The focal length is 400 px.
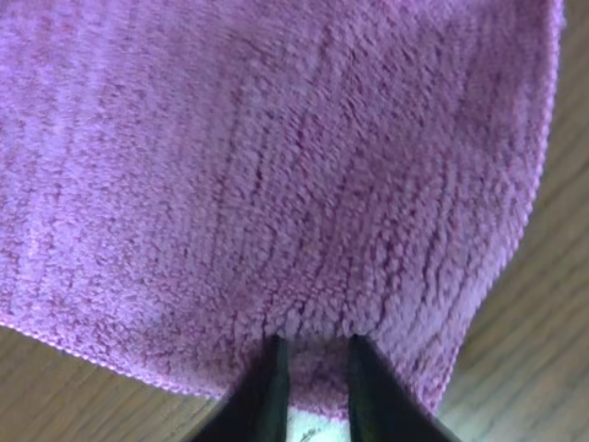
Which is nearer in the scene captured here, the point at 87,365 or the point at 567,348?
the point at 567,348

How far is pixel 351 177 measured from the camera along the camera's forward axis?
0.095 metres

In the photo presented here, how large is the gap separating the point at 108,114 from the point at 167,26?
2.7cm

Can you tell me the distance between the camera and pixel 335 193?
3.77 inches

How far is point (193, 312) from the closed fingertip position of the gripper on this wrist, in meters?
0.034

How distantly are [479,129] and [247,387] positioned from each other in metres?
0.072

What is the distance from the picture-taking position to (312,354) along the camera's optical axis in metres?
0.096

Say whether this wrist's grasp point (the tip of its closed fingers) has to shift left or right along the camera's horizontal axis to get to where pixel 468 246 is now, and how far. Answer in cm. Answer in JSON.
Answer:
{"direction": "right", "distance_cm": 3.5}

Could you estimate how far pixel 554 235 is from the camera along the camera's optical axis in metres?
0.090

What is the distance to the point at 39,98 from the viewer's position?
10.8 centimetres

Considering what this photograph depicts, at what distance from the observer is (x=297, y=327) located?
3.78 inches

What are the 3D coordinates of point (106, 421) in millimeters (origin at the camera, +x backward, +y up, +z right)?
(-113, -56, -53)

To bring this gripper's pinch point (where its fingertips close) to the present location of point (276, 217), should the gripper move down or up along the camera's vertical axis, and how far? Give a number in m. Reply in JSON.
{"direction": "up", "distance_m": 0.035}

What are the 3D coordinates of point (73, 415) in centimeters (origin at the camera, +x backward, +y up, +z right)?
(-11.5, -5.5, -6.3)

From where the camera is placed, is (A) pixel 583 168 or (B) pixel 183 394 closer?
(A) pixel 583 168

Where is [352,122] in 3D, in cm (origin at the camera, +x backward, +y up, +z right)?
(-9.4, 2.4, 1.4)

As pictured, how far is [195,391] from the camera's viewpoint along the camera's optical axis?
0.104m

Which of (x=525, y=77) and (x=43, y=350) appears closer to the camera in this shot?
(x=525, y=77)

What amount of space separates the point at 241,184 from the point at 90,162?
42 millimetres

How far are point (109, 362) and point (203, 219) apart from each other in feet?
0.157

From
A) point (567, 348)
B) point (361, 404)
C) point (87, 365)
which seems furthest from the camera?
point (87, 365)

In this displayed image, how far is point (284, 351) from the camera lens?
0.278 ft

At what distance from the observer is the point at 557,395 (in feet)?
0.302

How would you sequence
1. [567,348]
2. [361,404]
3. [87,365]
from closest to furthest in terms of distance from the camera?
1. [361,404]
2. [567,348]
3. [87,365]

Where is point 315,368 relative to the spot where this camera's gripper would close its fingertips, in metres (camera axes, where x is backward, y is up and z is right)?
(-0.002, -0.002, 0.001)

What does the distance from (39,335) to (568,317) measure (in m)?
0.137

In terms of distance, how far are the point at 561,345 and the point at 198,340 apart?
89 mm
